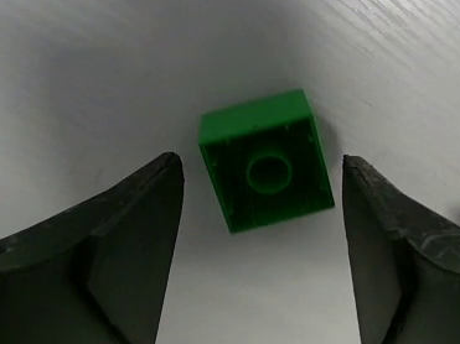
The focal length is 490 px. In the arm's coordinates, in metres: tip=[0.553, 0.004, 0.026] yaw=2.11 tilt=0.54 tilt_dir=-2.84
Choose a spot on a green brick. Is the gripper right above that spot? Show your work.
Green brick: at (258, 144)
Spot straight below the gripper: (260, 165)
Error right in the picture ≈ -0.002 m
Error up in the picture ≈ 0.010 m
Picture right, in the arm's axes = (cos(yaw), sin(yaw)) = (cos(2.11), sin(2.11)) = (-0.513, 0.858)
Picture up, in the arm's axes = (-sin(yaw), cos(yaw)) = (-0.858, -0.513)
Move = error right × picture right + error up × picture up = -0.002 × (-0.513, 0.858) + 0.010 × (-0.858, -0.513) = (-0.008, -0.007) m
Goal = tip + move = (0.553, 0.004) + (-0.008, -0.007) = (0.545, -0.003) m
Distance to move = √((-0.008)² + (-0.007)²) = 0.011 m
Lined up (within 0.02 m)? 0.011 < 0.02, so yes
